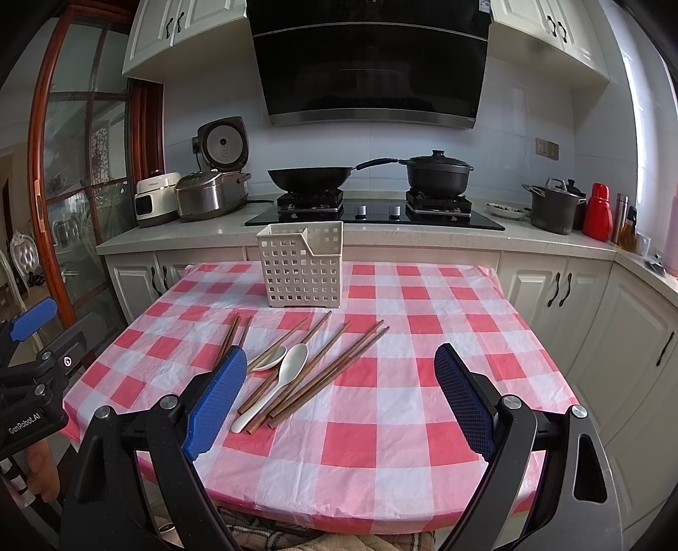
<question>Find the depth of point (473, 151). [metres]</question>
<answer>1.038 metres</answer>
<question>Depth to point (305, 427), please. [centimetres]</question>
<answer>26.3 centimetres</answer>
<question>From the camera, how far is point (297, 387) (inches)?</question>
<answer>12.6 inches</answer>
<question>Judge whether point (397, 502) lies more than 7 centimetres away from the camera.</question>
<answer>Yes</answer>
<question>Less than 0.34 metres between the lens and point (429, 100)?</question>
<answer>No</answer>
